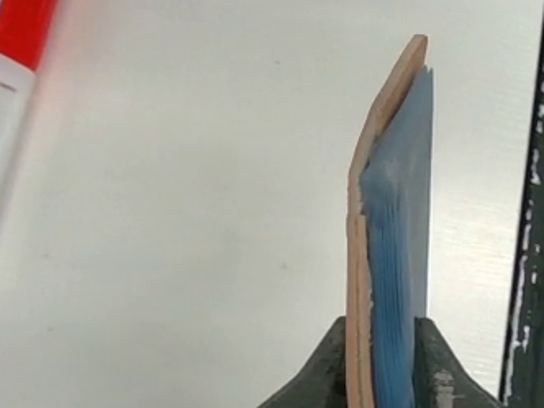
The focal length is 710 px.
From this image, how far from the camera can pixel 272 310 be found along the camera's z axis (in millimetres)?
431

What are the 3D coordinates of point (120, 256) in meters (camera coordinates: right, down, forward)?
(-0.088, 0.032, 0.442)

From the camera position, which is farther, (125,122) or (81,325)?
(125,122)

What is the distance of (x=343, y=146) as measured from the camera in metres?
0.46

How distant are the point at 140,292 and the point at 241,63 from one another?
0.523 ft

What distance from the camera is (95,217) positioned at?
44.9 centimetres

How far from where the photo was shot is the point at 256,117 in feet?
1.52

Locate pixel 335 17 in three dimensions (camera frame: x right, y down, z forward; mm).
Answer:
(44, -124, 481)

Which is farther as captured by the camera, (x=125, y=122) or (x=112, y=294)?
(x=125, y=122)

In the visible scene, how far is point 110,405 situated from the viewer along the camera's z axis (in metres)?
0.42

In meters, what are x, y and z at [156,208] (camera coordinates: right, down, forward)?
(-0.068, 0.004, 0.449)

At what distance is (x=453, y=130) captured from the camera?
17.98 inches

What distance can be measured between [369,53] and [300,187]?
10.4cm

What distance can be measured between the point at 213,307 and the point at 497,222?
0.19m

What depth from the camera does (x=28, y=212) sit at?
1.477ft

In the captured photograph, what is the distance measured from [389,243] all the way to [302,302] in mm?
314

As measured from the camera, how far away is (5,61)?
43.1 cm

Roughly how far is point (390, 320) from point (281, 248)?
334 millimetres

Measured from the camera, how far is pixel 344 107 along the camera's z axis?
0.47 meters

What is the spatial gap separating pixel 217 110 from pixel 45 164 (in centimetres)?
10.8
